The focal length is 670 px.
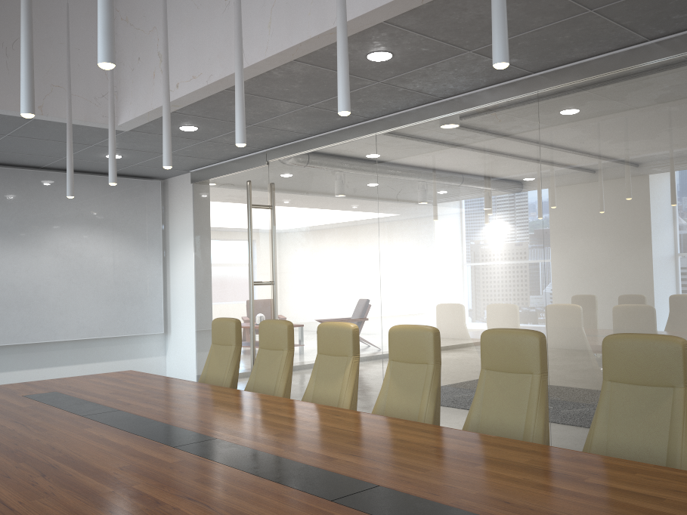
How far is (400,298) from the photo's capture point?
713 centimetres

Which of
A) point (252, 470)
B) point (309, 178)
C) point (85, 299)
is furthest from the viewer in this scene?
point (85, 299)

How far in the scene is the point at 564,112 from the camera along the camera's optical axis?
575 centimetres

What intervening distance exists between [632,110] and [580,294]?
5.02 feet

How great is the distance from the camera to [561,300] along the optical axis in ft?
18.9

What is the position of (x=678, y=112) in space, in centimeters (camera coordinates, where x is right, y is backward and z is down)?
(251, -507, -108)

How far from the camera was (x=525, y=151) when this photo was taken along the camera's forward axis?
6024 mm

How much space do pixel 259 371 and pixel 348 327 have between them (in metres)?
1.16

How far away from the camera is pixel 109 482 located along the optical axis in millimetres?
2822

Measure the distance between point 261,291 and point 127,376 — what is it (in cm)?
300

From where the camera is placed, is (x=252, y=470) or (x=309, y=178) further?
(x=309, y=178)

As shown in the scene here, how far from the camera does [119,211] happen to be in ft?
34.0

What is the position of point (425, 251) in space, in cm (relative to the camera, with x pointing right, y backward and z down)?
(84, -688, -6)

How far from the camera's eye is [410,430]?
12.0ft

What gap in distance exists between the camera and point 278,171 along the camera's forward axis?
871 cm

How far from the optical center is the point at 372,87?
617 centimetres

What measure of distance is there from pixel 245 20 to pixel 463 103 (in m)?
2.26

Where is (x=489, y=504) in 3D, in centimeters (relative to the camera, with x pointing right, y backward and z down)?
(53, -243, 90)

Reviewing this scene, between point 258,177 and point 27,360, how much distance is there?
14.0 feet

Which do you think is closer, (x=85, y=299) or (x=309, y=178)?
(x=309, y=178)

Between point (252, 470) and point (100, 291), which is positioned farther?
point (100, 291)

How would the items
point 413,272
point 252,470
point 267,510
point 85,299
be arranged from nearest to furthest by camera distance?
point 267,510 → point 252,470 → point 413,272 → point 85,299

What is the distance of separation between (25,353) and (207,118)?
484 cm
